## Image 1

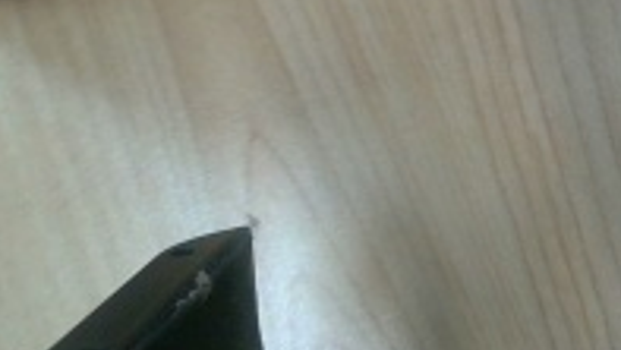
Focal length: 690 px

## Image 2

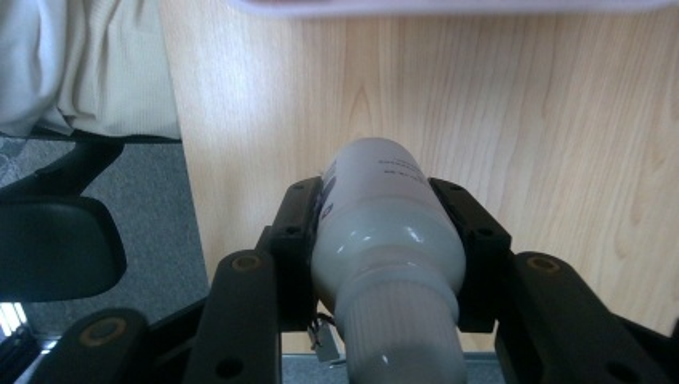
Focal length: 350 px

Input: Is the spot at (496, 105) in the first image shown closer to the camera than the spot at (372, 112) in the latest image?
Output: yep
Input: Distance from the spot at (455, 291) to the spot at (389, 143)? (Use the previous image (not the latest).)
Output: 1.3 inches
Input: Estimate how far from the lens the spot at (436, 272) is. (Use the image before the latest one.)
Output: 5.6 inches
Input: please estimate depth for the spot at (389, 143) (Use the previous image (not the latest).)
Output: 5.7 inches
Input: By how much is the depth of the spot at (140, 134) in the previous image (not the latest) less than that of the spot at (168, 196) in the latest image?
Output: 30.0 inches
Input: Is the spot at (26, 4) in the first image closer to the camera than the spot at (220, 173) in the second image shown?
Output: yep
